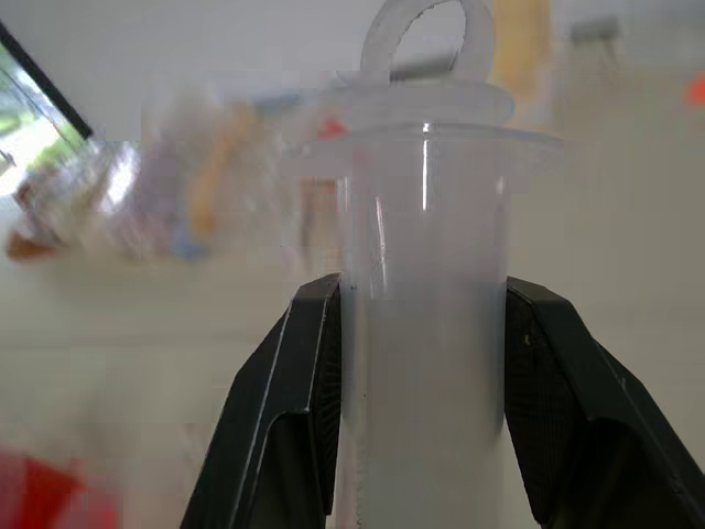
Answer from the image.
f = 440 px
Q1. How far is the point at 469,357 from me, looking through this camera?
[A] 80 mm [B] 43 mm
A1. A

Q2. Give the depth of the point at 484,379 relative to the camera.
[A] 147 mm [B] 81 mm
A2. B

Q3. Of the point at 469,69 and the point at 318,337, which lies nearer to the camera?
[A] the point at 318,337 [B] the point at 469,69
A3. A

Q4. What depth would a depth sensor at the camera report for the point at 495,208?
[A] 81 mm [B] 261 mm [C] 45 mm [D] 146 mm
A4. A

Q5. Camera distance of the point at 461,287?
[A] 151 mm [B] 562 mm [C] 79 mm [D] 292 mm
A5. C

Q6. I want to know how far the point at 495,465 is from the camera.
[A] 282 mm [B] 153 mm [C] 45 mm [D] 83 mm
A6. D

